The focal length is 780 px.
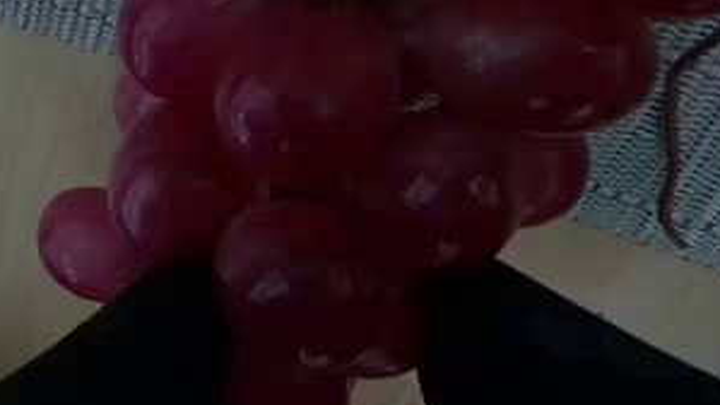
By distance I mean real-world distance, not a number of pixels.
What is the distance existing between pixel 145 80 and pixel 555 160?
5.0 cm

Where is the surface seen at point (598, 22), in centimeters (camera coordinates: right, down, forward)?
(2.4, -1.8, 8.1)

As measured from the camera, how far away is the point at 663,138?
0.13m

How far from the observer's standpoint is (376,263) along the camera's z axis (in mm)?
87

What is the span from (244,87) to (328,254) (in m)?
0.02

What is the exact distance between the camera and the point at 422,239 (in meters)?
0.09

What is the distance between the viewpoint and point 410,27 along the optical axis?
0.09 metres

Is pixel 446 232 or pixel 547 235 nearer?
pixel 446 232

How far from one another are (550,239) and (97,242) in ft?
0.25

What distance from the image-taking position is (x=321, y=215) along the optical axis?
8.6cm

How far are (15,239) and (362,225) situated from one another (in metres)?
0.09

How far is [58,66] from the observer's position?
125 mm

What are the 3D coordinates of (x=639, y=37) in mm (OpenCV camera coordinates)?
(29, -17, 84)

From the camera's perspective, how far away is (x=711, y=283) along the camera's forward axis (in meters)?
0.14

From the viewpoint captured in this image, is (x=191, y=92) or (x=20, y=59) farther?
(x=20, y=59)

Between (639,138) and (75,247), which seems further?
(639,138)

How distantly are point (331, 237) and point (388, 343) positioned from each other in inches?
0.58

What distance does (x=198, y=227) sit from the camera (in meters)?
0.09

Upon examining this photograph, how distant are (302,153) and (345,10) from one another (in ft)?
0.05

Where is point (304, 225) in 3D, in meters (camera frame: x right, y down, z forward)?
(-0.006, 0.002, 0.085)

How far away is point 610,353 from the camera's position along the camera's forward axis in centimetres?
7.4
